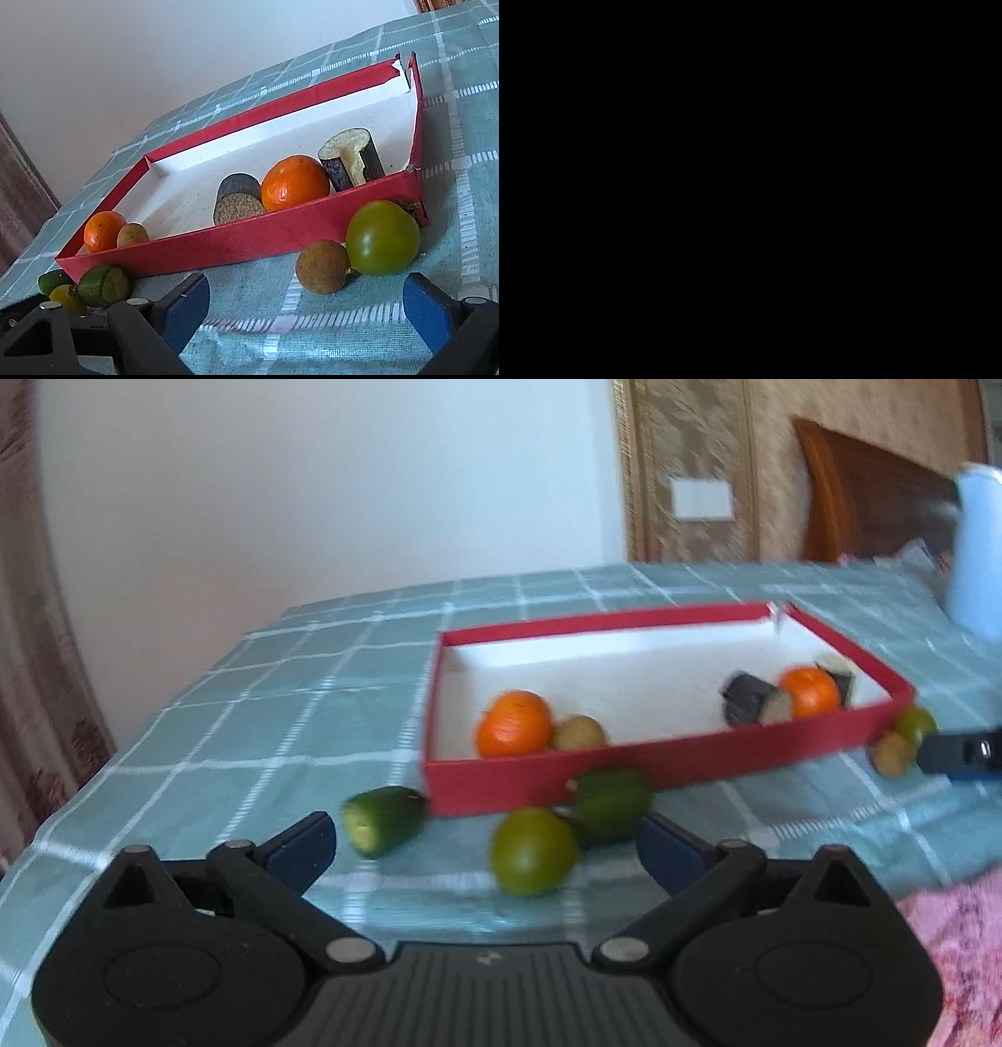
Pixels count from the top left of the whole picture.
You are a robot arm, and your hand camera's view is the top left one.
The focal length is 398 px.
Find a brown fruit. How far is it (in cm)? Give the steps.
Pixel: (323, 267)
Opposite edges: (323, 239), (323, 295)
Span in the image = 295 - 239 = 56 px
True span ≈ 2.7 cm
Depth = focal length * true span / span in the image = 398 * 2.7 / 56 = 19.2 cm
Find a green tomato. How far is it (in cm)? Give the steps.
Pixel: (382, 238)
Opposite edges: (345, 238), (421, 238)
Span in the image = 421 - 345 = 76 px
True span ≈ 3.4 cm
Depth = focal length * true span / span in the image = 398 * 3.4 / 76 = 17.8 cm
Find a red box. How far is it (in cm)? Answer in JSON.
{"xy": [231, 245], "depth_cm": 23.4}
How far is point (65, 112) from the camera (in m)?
1.001
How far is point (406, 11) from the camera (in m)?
0.881
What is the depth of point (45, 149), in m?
1.050
